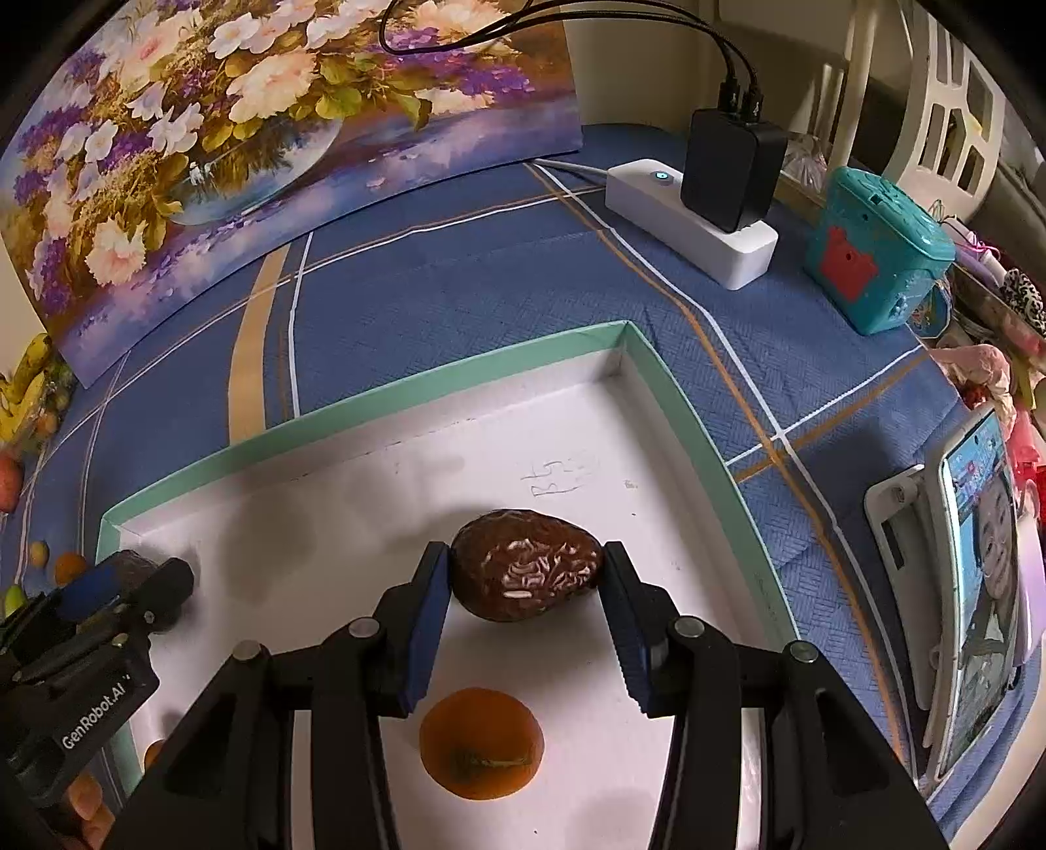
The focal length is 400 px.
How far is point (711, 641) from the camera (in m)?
0.068
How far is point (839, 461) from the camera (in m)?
0.138
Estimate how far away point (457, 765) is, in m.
0.079
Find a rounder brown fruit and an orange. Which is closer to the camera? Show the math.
Rounder brown fruit: pixel (526, 566), depth ~ 10.4 cm
Orange: pixel (480, 743), depth ~ 8.2 cm
Compare the depths: 8.2 < 10.4
Closer: orange
